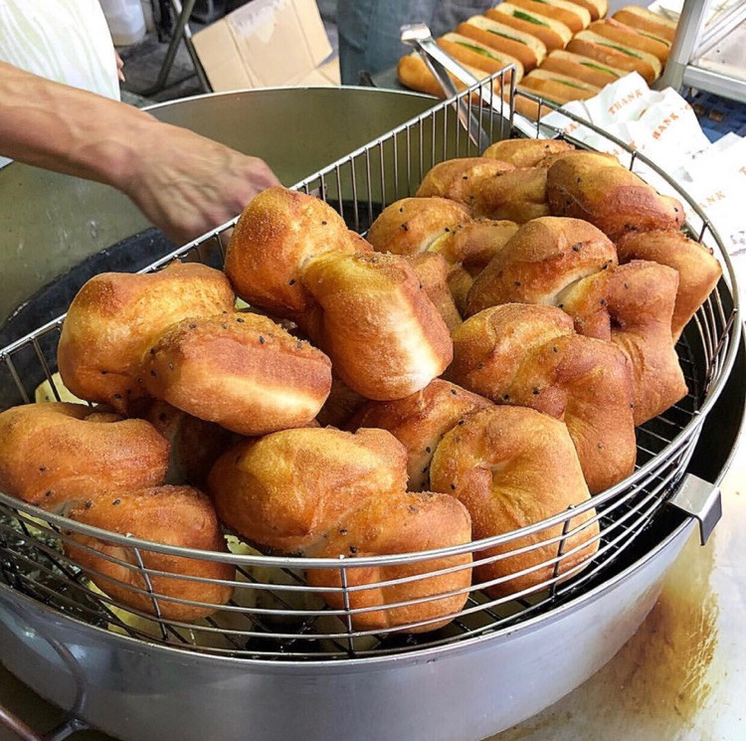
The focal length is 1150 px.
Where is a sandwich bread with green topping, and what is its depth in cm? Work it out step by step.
Position in the image: (616, 54)
Edge pixels: (573, 39), (660, 70)
Size in pixels = sqrt((660 - 573)**2 + (70 - 39)**2) = 92 px
True size ~ 11.7 cm
Depth = focal length * true size / size in pixels = 1150 * 11.7 / 92 = 146.2 cm
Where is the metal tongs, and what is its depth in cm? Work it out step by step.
Position in the image: (466, 77)
Edge pixels: (403, 26), (532, 138)
Size in pixels = sqrt((532 - 403)**2 + (138 - 26)**2) = 171 px
True size ~ 14.4 cm
Depth = focal length * true size / size in pixels = 1150 * 14.4 / 171 = 96.8 cm
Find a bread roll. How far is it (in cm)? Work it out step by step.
Position in the image: (346, 517)
Edge pixels: (231, 450), (467, 589)
Size in pixels = sqrt((467 - 231)**2 + (589 - 450)**2) = 274 px
True size ~ 14.6 cm
Depth = focal length * true size / size in pixels = 1150 * 14.6 / 274 = 61.3 cm
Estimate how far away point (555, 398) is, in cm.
67.3
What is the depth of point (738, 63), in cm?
128.4
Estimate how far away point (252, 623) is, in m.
0.680
